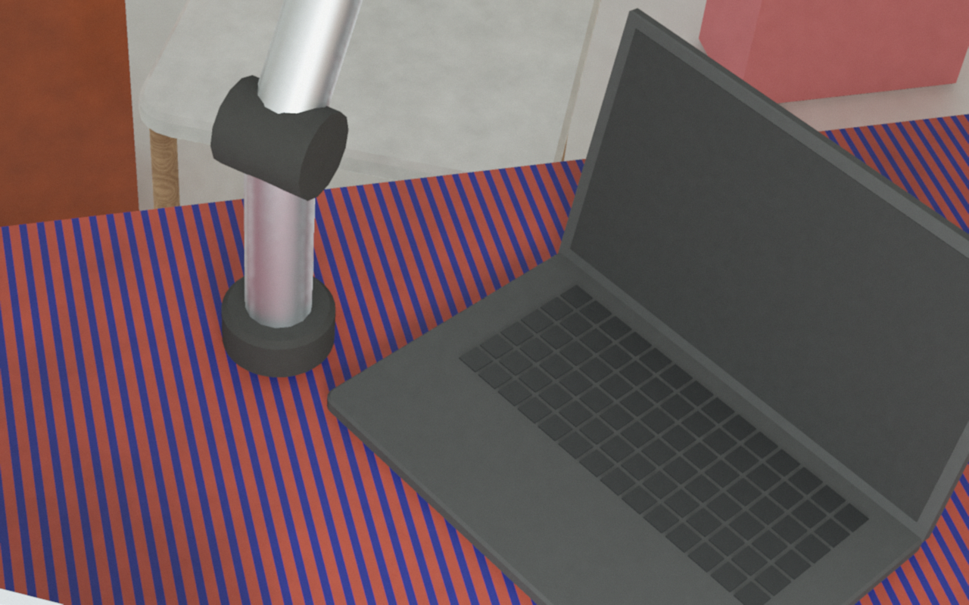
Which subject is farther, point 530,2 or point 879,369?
point 530,2

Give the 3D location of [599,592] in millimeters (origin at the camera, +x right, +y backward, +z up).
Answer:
(69, -1105, -174)

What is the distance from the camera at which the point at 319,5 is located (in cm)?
107.2

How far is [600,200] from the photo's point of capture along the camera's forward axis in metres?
1.261

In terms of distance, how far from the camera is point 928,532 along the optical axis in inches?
45.34

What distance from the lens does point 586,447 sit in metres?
1.183

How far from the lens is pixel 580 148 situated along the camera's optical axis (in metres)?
2.600

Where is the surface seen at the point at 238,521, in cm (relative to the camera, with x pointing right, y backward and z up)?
(-15.2, -113.4, -13.5)

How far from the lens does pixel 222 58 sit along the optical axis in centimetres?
194.5

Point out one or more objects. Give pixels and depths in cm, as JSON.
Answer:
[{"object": "laptop", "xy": [696, 364], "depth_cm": 124.3}]

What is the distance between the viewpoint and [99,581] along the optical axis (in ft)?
3.592

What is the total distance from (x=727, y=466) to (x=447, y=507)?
18.4 centimetres

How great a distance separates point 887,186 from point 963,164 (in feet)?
1.229

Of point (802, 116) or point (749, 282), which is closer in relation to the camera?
point (749, 282)

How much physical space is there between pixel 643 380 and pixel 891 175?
31.7 centimetres

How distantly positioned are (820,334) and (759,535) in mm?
131

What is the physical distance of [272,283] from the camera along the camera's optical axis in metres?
1.174

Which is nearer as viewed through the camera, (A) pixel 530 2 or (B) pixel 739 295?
(B) pixel 739 295
